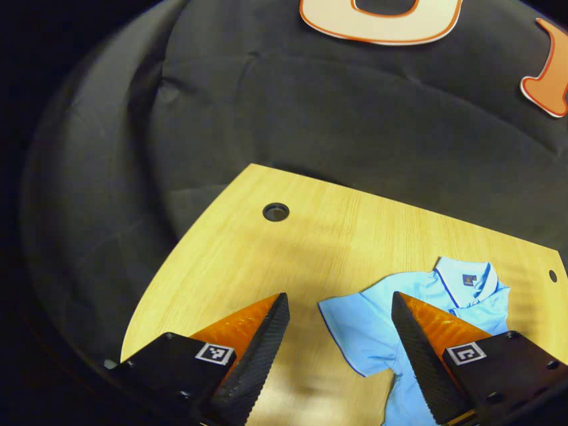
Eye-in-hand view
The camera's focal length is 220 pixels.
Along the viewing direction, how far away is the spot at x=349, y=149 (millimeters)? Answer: Looks like 410 millimeters.
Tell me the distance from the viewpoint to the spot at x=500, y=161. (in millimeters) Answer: Maybe 241 millimeters.
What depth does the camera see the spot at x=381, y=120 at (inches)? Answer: Approximately 13.0 inches.
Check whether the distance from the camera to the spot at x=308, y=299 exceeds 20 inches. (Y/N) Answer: N
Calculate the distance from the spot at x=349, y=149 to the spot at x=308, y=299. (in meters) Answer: 0.335 meters
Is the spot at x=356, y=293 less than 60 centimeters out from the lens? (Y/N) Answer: Y
